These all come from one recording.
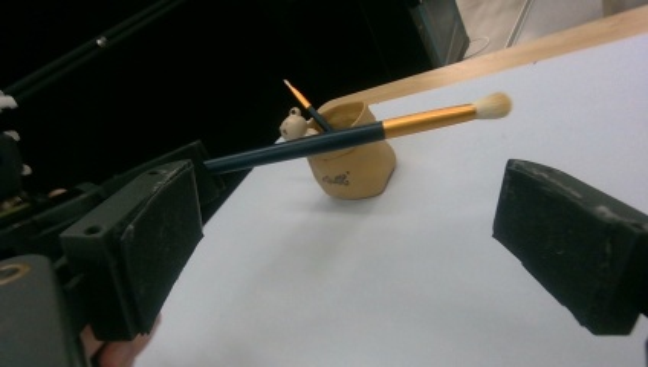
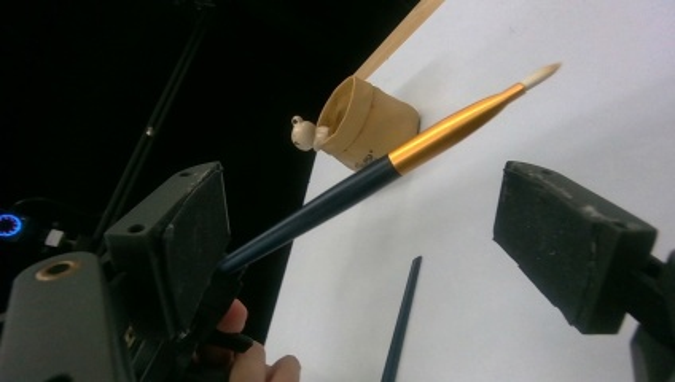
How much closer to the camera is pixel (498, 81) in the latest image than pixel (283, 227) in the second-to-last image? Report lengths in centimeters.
12.9 cm
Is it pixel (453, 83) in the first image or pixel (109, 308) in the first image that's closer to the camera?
pixel (109, 308) in the first image
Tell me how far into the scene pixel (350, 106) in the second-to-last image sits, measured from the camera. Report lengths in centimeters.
approx. 33.3 cm
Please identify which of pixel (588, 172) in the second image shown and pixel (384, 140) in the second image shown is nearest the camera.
pixel (588, 172) in the second image shown
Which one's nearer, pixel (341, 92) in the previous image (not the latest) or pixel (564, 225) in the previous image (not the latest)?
pixel (564, 225) in the previous image (not the latest)
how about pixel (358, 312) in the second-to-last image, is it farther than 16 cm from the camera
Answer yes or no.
yes
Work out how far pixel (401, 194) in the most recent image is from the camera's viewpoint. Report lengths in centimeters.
approx. 31.2 cm
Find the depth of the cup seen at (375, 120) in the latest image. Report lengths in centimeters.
approx. 29.5 cm
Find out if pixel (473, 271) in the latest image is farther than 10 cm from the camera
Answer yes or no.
yes
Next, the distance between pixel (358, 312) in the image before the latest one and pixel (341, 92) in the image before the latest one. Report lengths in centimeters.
approx. 135.9 cm
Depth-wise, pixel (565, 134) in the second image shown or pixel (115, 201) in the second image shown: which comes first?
pixel (565, 134) in the second image shown
